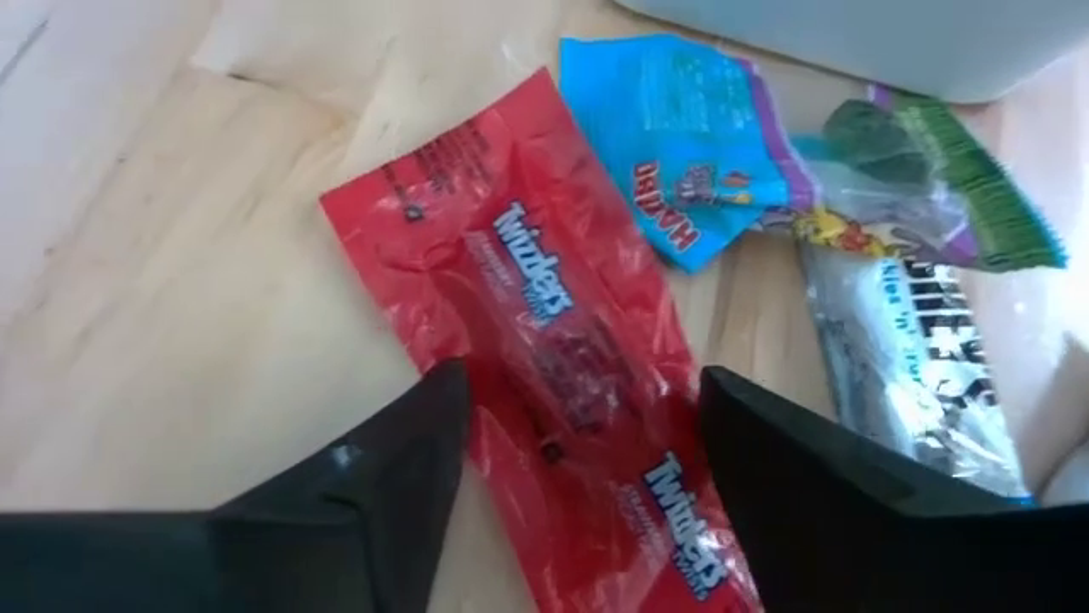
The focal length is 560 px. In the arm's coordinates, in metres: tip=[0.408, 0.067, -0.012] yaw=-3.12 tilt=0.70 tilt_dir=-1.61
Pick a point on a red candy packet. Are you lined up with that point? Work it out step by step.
Red candy packet: at (548, 324)
Going straight down, the gripper lands at: (594, 395)
Error right in the picture: about -0.011 m
Error up in the picture: about 0.009 m
Picture right, in the arm's axes = (cos(yaw), sin(yaw)) = (cos(-3.12), sin(-3.12)) = (-1.000, -0.022)
Picture up, in the arm's axes = (-sin(yaw), cos(yaw)) = (0.022, -1.000)
Move = error right * picture right + error up * picture up = -0.011 * (-1.000, -0.022) + 0.009 * (0.022, -1.000) = (0.011, -0.009) m
New position = tip + move = (0.408, 0.067) + (0.011, -0.009) = (0.419, 0.058) m
Length of the move = sqrt(0.011^2 + (-0.009)^2) = 0.014 m
Lined up (within 0.02 m)? 0.014 < 0.02, so yes
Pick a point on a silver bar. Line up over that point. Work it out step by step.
Silver bar: at (902, 343)
Going straight down, the gripper lands at: (594, 395)
Error right in the picture: about 0.056 m
Error up in the picture: about 0.008 m
Picture right, in the arm's axes = (cos(yaw), sin(yaw)) = (cos(-3.12), sin(-3.12)) = (-1.000, -0.022)
Picture up, in the arm's axes = (-sin(yaw), cos(yaw)) = (0.022, -1.000)
Move = error right * picture right + error up * picture up = 0.056 * (-1.000, -0.022) + 0.008 * (0.022, -1.000) = (-0.056, -0.009) m
New position = tip + move = (0.408, 0.067) + (-0.056, -0.009) = (0.352, 0.058) m
Length of the move = sqrt((-0.056)^2 + (-0.009)^2) = 0.057 m
Lined up already (within 0.02 m)? 0.057 >= 0.02, so no
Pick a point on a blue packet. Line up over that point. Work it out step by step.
Blue packet: at (681, 126)
Going straight down, the gripper lands at: (594, 395)
Error right in the picture: about 0.016 m
Error up in the picture: about 0.051 m
Picture right, in the arm's axes = (cos(yaw), sin(yaw)) = (cos(-3.12), sin(-3.12)) = (-1.000, -0.022)
Picture up, in the arm's axes = (-sin(yaw), cos(yaw)) = (0.022, -1.000)
Move = error right * picture right + error up * picture up = 0.016 * (-1.000, -0.022) + 0.051 * (0.022, -1.000) = (-0.015, -0.051) m
New position = tip + move = (0.408, 0.067) + (-0.015, -0.051) = (0.393, 0.016) m
Length of the move = sqrt((-0.015)^2 + (-0.051)^2) = 0.053 m
Lined up already (within 0.02 m)? 0.053 >= 0.02, so no
